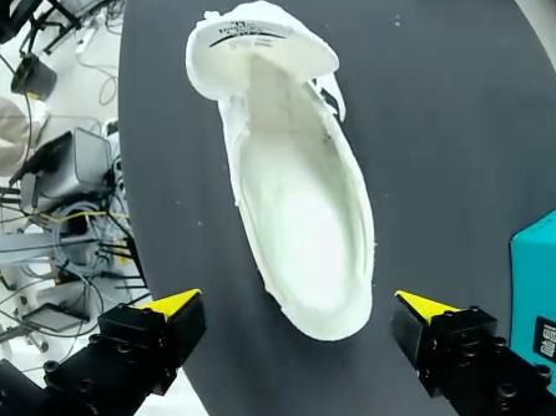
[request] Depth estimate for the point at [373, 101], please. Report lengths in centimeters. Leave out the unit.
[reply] 23.9
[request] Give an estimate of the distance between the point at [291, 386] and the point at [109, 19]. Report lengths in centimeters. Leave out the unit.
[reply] 194.6
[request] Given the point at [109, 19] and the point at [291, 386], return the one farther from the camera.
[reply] point at [109, 19]
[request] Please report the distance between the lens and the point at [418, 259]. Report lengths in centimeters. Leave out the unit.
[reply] 23.3
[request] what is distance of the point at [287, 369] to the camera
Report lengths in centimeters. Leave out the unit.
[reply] 23.8
